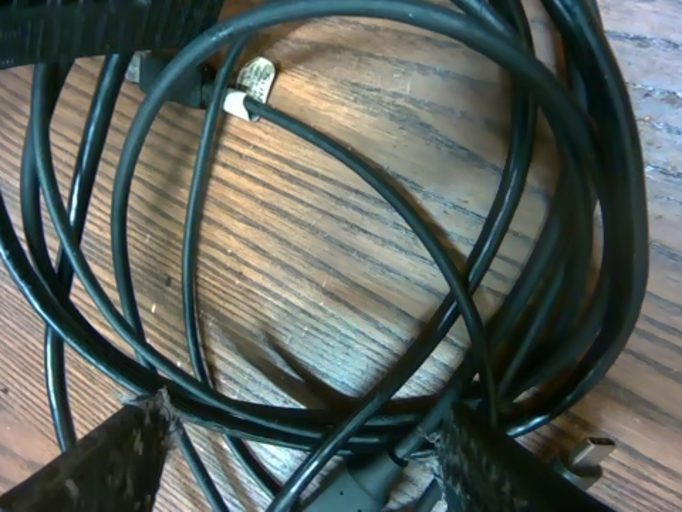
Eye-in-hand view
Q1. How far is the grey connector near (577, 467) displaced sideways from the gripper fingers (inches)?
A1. 2.2 right

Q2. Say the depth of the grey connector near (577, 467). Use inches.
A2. 3.8

